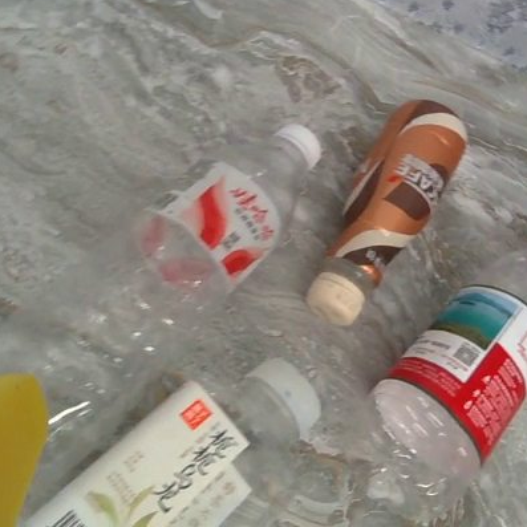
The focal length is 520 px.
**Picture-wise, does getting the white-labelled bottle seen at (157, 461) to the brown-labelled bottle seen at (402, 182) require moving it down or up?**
Up.

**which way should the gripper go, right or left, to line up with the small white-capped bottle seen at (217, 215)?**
Left.

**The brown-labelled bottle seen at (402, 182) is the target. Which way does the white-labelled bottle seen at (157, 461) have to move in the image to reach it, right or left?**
Right.

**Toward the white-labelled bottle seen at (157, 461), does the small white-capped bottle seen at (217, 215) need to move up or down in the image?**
Down.

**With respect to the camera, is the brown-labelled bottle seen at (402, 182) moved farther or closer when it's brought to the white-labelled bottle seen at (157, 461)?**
Closer.

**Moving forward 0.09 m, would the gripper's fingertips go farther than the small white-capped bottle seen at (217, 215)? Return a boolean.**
False

